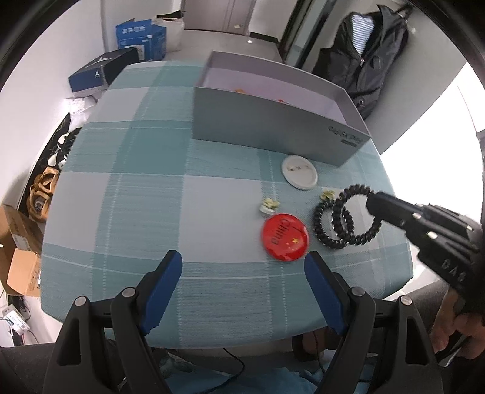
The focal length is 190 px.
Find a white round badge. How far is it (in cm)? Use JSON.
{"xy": [299, 171], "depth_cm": 18.7}
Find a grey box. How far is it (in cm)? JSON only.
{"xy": [272, 127], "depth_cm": 16.1}
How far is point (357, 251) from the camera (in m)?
0.167
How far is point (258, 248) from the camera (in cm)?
14.9
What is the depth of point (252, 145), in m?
0.185
